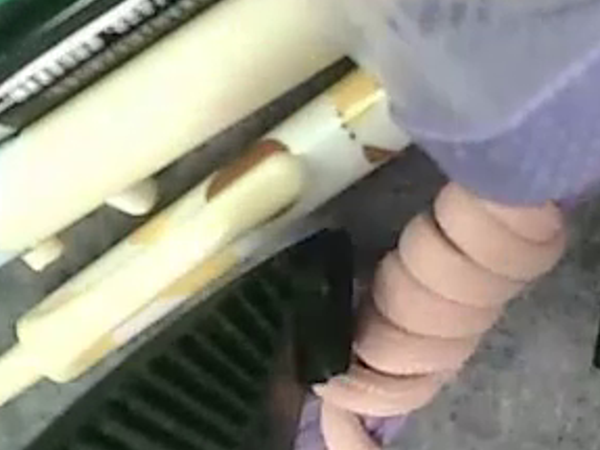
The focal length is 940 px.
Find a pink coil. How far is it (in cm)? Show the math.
Position in the image: (419, 331)
Opposite edges: (377, 276), (468, 356)
Span in pixels = √((468 - 377)² + (356 - 276)²) = 121 px
Actual span ≈ 1.5 cm
Depth = focal length · actual span / span in pixels = 940 · 1.5 / 121 = 11.7 cm
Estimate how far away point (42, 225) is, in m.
0.108
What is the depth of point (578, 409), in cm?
12.8
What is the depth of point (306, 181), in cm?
10.4
